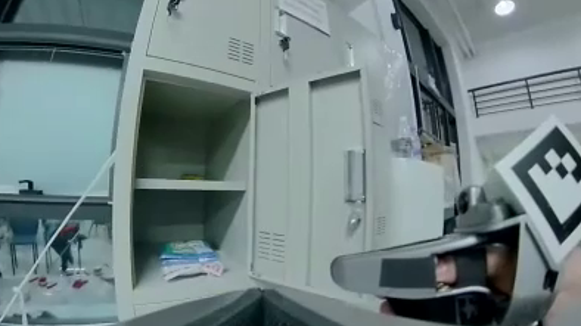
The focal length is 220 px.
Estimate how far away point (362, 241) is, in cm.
35.6
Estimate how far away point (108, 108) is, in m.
0.97
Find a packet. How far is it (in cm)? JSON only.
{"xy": [190, 258], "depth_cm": 45.6}
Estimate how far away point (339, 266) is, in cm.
15.5
